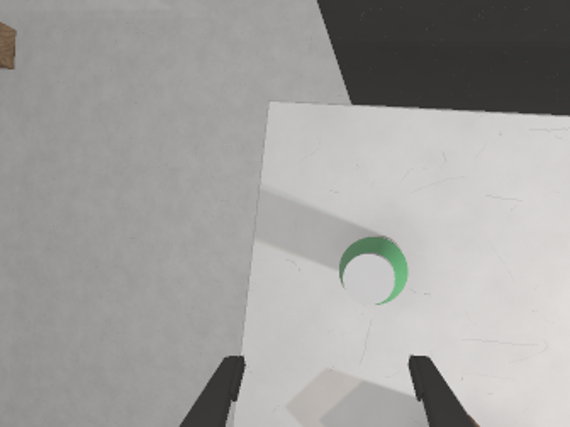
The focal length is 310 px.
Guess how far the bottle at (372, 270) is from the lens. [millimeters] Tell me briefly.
172 mm or so.
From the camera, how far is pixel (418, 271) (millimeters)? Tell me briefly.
I'd say 275 mm.
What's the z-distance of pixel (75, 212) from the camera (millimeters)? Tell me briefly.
Roughly 1242 mm from the viewpoint.
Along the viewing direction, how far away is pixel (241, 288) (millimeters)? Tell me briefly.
About 1003 mm.
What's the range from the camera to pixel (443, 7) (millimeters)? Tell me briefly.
Approximately 437 mm.
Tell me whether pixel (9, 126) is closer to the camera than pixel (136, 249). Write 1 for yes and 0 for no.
0
